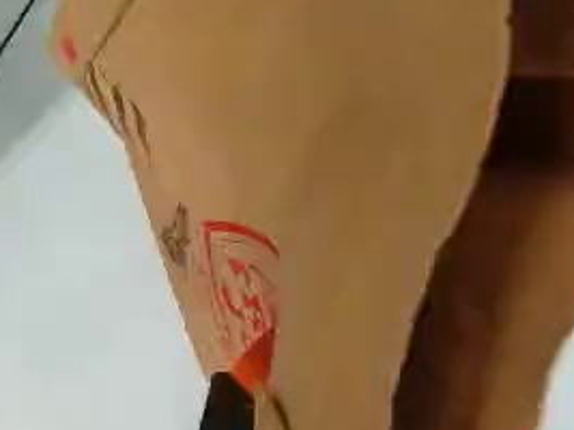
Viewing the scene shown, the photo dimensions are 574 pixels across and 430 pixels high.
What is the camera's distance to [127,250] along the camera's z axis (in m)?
0.80

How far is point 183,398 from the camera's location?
0.83 m

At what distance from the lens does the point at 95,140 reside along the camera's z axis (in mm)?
777

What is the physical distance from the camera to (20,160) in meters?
0.79

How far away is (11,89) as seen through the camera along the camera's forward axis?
773 mm

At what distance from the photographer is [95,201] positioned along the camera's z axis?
791 mm

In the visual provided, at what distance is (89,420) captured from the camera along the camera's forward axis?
84.6 centimetres

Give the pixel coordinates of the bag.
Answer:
[327, 16]
